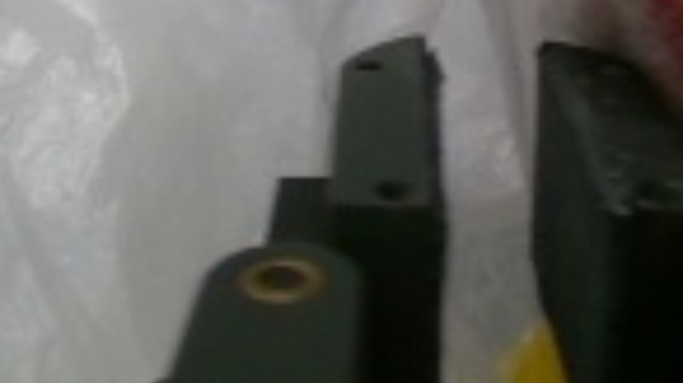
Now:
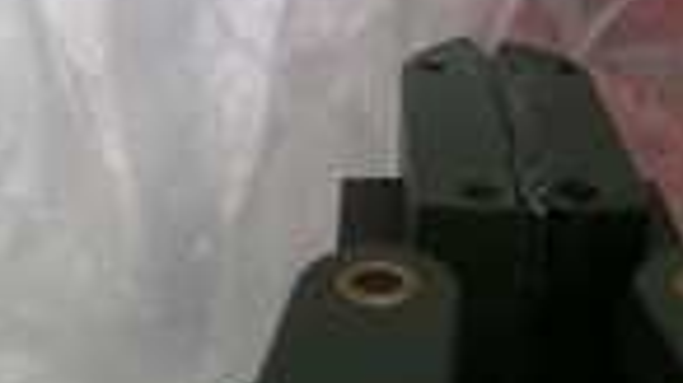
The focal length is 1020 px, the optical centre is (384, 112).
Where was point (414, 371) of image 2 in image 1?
on the gripper
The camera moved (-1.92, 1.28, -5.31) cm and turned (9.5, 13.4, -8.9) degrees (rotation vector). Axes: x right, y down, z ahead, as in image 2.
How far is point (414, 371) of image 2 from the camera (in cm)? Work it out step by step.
Match in image 1: it moves with the camera, so can't triangulate
Depth ≈ 6.3 cm
